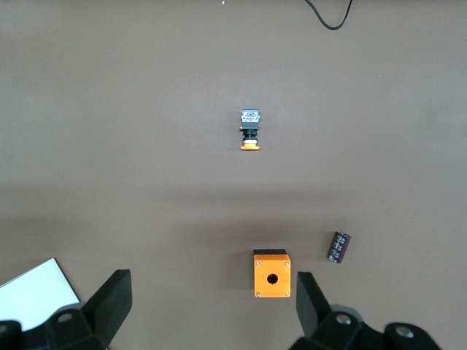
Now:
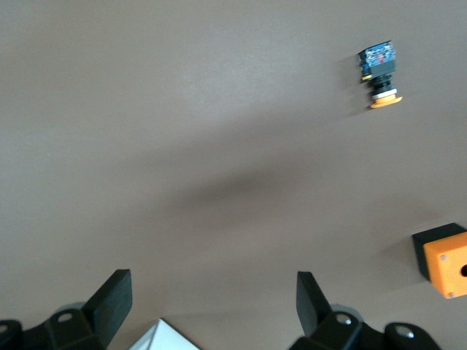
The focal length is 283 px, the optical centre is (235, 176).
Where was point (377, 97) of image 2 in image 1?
[244, 142]
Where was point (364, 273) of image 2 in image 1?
[213, 269]
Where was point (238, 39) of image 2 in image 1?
[169, 78]
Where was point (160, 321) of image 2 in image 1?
[51, 259]
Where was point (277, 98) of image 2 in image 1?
[183, 123]
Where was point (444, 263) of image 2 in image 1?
[257, 268]
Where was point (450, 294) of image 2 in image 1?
[257, 293]
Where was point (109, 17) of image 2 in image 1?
[92, 38]
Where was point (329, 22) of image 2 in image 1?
[228, 87]
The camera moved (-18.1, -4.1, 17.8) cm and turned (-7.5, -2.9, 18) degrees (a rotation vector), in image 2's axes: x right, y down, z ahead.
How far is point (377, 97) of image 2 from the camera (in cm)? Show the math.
In image 1: (244, 142)
Lens distortion: small
Without the rotation = (244, 142) rotated by (7.5, 2.9, -18) degrees = (241, 101)
Parallax in x = 241 - 377 = -136 px
Pixels from centre = 241 - 235 = 6 px
Depth = (focal length * move right - pixels from centre * move ahead) / parallax = (283 * (-18.1) - 6 * 17.8) / (-136) = (-5122.3 - 106.8) / (-136) = -5229.1 / (-136) = 38.4 cm
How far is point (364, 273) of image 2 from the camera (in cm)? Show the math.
In image 1: (213, 269)
Lens distortion: small
Without the rotation = (213, 269) rotated by (7.5, 2.9, -18) degrees = (251, 230)
Parallax in x = 251 - 364 = -113 px
Pixels from centre = 251 - 235 = 16 px
Depth = (focal length * move right - pixels from centre * move ahead) / parallax = (283 * (-18.1) - 16 * 17.8) / (-113) = (-5122.3 - 284.8) / (-113) = -5407.1 / (-113) = 47.9 cm
